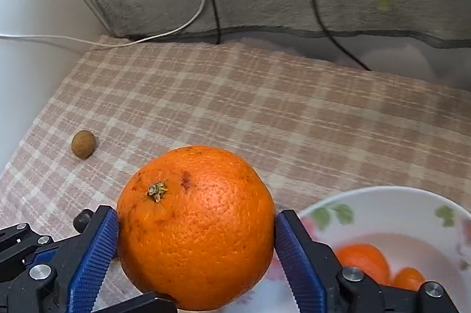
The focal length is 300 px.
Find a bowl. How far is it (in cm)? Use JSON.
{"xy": [423, 230], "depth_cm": 13.2}
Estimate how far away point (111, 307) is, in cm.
9.4
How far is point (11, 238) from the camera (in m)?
0.144
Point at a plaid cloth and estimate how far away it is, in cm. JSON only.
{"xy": [319, 129], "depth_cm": 22.5}
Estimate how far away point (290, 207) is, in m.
0.199
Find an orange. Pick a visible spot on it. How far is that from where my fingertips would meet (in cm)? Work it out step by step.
Where the fingertips would meet: pixel (195, 219), depth ~ 12.9 cm
Orange: pixel (197, 212), depth ~ 10.4 cm
Ahead = object depth - fingertip depth = 10.4 - 12.9 = -2.5 cm
Right of the fingertips ~ 0.1 cm
Down from the fingertips ~ -1.0 cm
Total distance = sqrt(ahead**2 + right**2 + down**2) = sqrt((-2.5)**2 + 0.1**2 + (-1.0)**2) = 2.7 cm
